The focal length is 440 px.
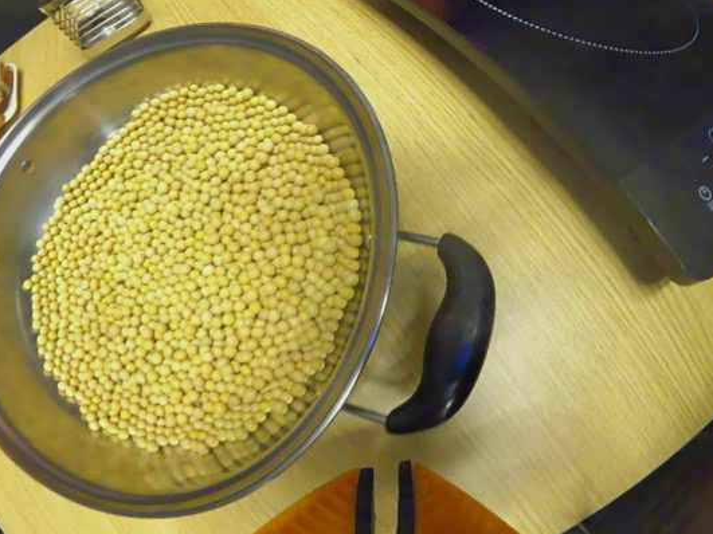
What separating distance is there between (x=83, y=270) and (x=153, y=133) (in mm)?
105

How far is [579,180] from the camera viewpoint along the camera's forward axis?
0.214 metres

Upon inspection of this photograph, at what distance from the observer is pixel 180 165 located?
0.765 ft

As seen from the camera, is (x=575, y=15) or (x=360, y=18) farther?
(x=360, y=18)

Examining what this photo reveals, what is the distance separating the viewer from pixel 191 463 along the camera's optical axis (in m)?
0.179

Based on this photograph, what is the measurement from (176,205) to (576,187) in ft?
0.742

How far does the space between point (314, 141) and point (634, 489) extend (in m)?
0.289

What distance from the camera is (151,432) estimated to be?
0.641ft

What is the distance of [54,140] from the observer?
210 millimetres

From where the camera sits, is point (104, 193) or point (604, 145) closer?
point (604, 145)

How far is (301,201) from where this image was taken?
22.3cm

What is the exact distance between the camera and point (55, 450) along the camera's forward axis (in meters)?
0.163

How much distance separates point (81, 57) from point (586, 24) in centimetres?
45.0

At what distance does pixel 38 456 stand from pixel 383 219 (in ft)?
0.694

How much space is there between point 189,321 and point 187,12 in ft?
1.062

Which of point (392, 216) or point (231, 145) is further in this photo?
point (231, 145)

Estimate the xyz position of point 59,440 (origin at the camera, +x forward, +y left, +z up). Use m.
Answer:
(0.172, 0.161, -0.104)

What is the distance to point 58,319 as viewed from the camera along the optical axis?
220mm

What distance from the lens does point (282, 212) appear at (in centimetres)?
22.3

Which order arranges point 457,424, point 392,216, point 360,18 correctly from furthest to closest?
1. point 360,18
2. point 457,424
3. point 392,216

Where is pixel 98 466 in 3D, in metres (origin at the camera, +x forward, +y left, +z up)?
(0.166, 0.131, -0.112)

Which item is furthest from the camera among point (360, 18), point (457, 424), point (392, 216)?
point (360, 18)

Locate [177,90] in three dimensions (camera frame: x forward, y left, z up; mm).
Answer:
(232, 113, 125)
